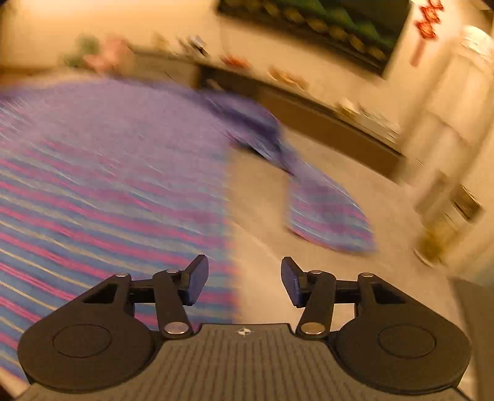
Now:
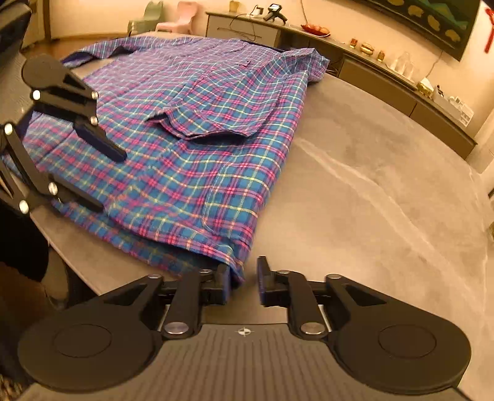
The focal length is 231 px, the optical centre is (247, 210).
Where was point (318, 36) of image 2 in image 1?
[240, 71]
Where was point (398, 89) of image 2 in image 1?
[320, 116]
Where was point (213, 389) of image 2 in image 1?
on the gripper
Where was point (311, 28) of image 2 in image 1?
[232, 63]
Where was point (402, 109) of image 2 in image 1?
[325, 136]
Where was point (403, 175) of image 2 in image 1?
[284, 221]
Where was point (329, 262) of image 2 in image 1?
hidden
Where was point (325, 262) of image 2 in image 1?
hidden
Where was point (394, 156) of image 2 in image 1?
[276, 198]
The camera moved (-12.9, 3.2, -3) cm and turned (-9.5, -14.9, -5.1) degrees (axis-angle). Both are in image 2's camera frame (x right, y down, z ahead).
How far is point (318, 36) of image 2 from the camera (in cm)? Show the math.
Match in image 1: (240, 71)
Lens distortion: too large to triangulate
Depth by eye ~ 133.9 cm
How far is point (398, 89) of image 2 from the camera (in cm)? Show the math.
Match in image 1: (320, 116)
Lens distortion: too large to triangulate
Depth by eye ~ 119.0 cm
